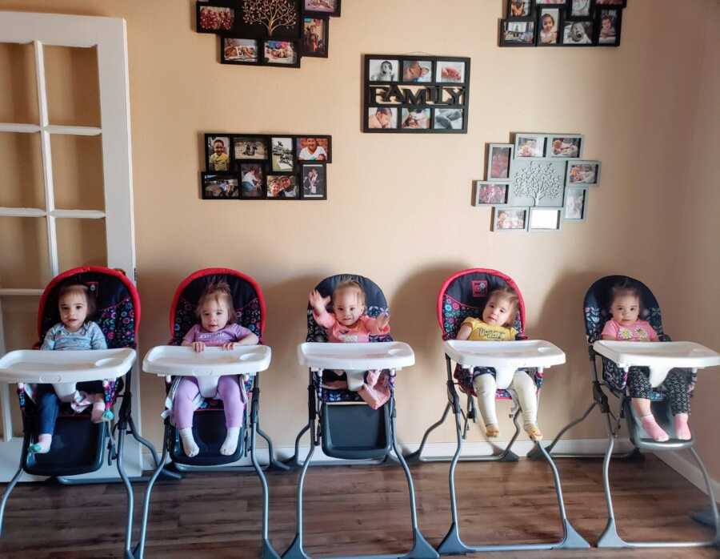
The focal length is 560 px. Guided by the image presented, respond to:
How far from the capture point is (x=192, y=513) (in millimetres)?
2529

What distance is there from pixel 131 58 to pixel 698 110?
2.87 metres

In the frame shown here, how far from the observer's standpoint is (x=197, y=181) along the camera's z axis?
8.96 ft

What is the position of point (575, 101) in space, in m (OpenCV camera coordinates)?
(1.11, -0.92, 2.87)

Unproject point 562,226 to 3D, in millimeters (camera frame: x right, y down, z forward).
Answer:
(1080, -284, 2969)

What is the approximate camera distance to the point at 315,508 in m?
2.60

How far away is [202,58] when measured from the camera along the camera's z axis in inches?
104

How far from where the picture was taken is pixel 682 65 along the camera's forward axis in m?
2.88

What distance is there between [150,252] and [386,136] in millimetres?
1310

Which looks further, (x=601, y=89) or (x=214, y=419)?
(x=601, y=89)

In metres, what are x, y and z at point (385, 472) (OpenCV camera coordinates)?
(0.13, 1.02, 2.93)

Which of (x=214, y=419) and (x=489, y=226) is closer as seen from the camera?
(x=214, y=419)

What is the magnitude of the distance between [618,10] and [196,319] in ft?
8.50

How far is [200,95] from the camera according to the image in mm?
2668

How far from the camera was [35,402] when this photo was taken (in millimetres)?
2256

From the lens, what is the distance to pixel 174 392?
7.53ft

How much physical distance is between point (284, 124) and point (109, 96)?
0.80m

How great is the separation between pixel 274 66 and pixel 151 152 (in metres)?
0.73

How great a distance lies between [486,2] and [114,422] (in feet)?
9.00

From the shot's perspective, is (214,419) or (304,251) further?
(304,251)

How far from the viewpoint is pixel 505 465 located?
3029 mm
